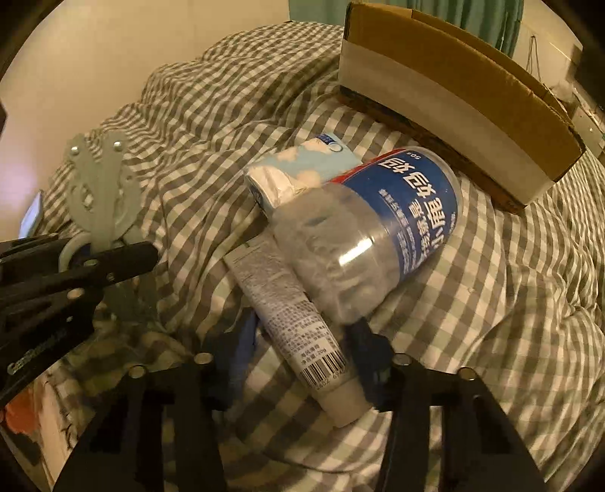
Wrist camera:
(1) For this image, determine the depth of the blue-red label @ (416, 195). No need to be exact.
Solution: 0.09 meters
(2) Which is nearest the camera out of the blue tissue pack @ (302, 170) and the white tube @ (291, 302)?
Solution: the white tube
(3) Check whether the width of the white tube @ (291, 302) is under 0.06 meters.
Solution: yes
